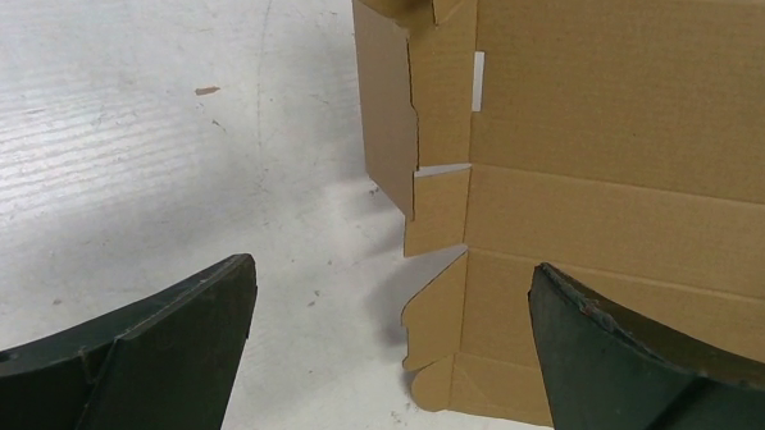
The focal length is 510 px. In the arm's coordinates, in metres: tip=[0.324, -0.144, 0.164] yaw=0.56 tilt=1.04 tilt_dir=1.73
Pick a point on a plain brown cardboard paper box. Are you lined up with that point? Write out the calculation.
Plain brown cardboard paper box: at (638, 146)
Going straight down, the gripper lands at: (250, 249)
Offset right in the picture ≈ 0.121 m
Offset up in the picture ≈ 0.048 m
Picture right, in the arm's axes = (cos(yaw), sin(yaw)) = (cos(0.56), sin(0.56)) = (0.847, 0.531)
Picture up, in the arm's axes = (-sin(yaw), cos(yaw)) = (-0.531, 0.847)
Move = offset right × picture right + offset up × picture up = 0.121 × (0.847, 0.531) + 0.048 × (-0.531, 0.847) = (0.077, 0.105) m
Goal = tip + move = (0.324, -0.144) + (0.077, 0.105) = (0.401, -0.039) m
Length of the move = √(0.077² + 0.105²) = 0.130 m
Lined up (within 0.02 m)? 0.130 ≥ 0.02, so no
